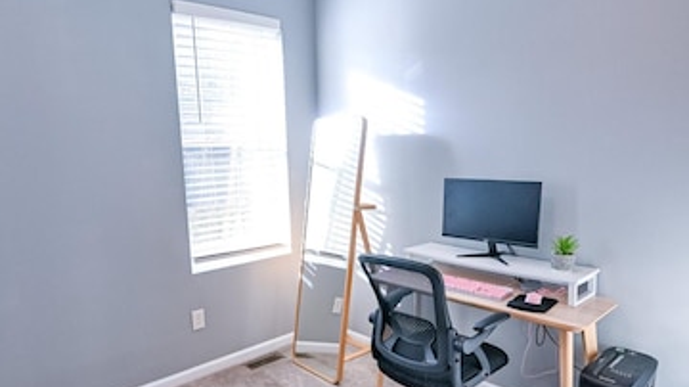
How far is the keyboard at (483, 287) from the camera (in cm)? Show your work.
Opposite edges: (443, 279), (513, 294)
True span ≈ 34.3 cm
Span in the image = √((513 − 443)² + (294 − 279)²) = 72 px
Focal length ≈ 460 px
Distance = focal length × true span ÷ span in the image = 460 × 34.3 ÷ 72 = 219.1 cm
